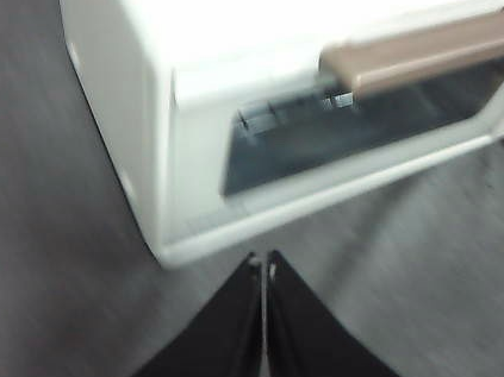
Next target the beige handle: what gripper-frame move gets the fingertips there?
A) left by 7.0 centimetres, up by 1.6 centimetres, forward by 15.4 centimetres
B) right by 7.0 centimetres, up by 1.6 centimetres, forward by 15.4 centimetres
B) right by 7.0 centimetres, up by 1.6 centimetres, forward by 15.4 centimetres
